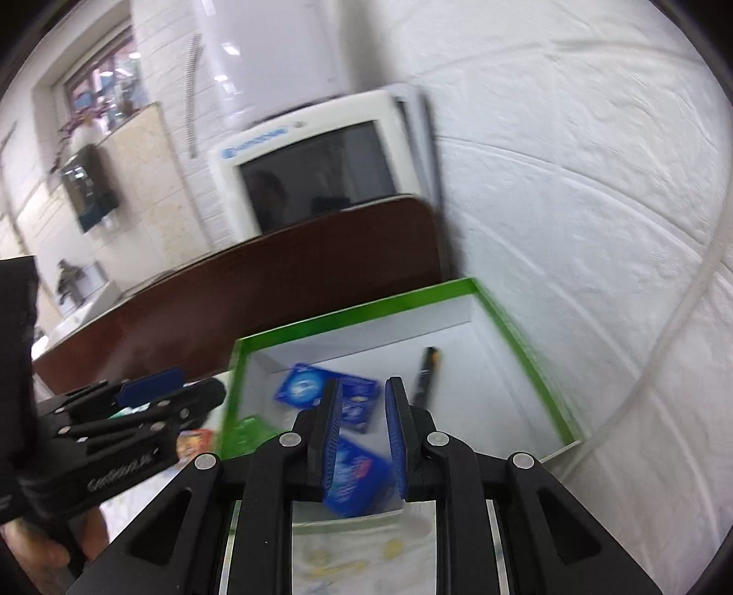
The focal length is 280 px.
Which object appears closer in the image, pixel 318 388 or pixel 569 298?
pixel 569 298

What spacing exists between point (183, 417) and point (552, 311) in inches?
9.86

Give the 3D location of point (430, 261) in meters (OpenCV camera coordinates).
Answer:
(0.069, -0.056, 0.296)

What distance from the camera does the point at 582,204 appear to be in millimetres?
114

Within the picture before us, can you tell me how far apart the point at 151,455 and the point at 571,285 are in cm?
25.0

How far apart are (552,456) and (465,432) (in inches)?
3.92

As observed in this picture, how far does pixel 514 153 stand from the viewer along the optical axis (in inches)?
6.02

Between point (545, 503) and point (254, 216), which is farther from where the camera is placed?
point (254, 216)

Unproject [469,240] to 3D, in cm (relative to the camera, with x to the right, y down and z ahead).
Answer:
(10.8, -7.6, 27.6)

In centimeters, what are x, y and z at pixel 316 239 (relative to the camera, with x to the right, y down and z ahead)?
(-4.7, -7.1, 26.2)

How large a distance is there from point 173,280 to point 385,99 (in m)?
0.30

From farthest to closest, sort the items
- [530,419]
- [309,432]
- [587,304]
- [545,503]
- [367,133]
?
[367,133] → [530,419] → [587,304] → [309,432] → [545,503]

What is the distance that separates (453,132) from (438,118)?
0.102 feet

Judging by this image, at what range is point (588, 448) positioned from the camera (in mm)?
142

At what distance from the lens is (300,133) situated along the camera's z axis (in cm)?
24.9

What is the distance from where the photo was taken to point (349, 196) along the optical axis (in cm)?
28.6

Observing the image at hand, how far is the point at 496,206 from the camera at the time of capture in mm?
205

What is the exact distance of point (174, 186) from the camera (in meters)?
0.60

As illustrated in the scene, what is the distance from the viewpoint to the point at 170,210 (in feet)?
2.10

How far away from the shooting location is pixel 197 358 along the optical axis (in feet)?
1.04

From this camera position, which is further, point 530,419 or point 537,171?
point 530,419

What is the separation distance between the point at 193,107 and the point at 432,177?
2.240ft

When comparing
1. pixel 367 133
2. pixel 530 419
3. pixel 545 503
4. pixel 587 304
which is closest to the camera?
pixel 545 503
